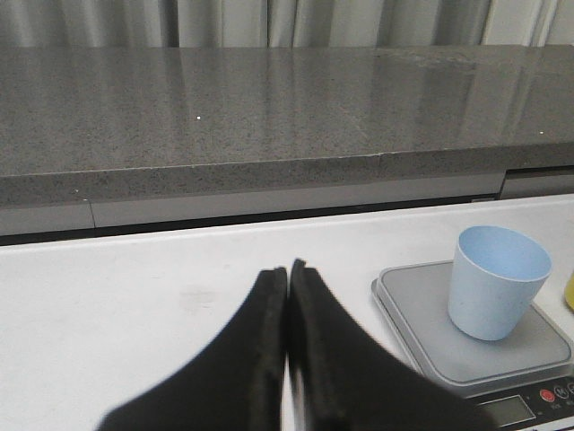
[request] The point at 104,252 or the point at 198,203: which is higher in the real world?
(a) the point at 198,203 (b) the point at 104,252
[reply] a
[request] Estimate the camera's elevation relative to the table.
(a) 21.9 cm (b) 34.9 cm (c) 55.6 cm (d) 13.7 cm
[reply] b
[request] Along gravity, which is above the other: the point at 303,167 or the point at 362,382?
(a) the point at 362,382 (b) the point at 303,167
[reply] a
